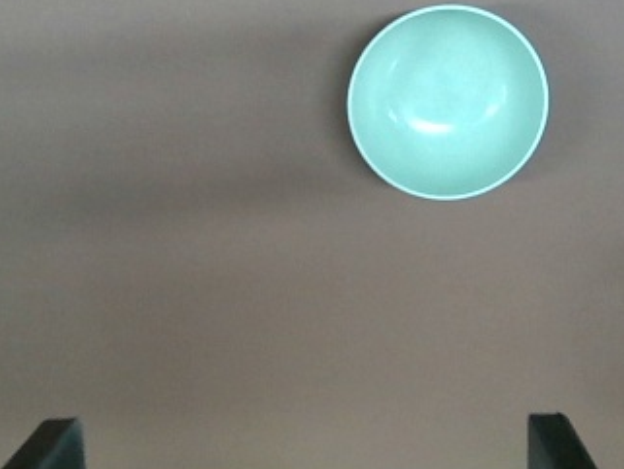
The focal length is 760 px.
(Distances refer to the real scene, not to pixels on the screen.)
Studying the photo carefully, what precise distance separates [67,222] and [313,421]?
26.6cm

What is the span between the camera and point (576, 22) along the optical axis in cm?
51.4

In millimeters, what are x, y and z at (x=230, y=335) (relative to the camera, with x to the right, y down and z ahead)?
(-67, 82, 643)

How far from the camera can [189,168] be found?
23.11 inches

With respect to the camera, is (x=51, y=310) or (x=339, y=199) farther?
(x=51, y=310)

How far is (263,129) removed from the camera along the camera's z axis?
56.9cm

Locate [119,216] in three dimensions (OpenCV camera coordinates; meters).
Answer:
(-0.152, -0.015, 0.610)

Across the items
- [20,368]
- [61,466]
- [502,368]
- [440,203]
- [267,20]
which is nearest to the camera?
[61,466]

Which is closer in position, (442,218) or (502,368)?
(442,218)

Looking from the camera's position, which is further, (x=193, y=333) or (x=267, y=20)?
(x=193, y=333)

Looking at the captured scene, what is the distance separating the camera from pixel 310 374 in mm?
651

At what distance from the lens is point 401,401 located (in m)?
0.654

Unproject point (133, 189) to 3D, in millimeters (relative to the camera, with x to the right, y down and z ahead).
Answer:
(-139, -36, 599)

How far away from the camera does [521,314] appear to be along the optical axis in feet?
2.004

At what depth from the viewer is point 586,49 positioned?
0.521m

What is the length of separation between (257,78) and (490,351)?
11.50 inches

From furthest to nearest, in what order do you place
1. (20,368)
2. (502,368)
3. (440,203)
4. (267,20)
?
(20,368) → (502,368) → (440,203) → (267,20)

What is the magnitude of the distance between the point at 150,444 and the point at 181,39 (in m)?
0.360

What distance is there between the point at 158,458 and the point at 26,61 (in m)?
0.361

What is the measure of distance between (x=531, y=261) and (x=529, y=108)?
0.141 metres

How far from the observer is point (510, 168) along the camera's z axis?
514 mm

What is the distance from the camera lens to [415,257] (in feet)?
1.968

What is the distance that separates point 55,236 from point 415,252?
289 millimetres
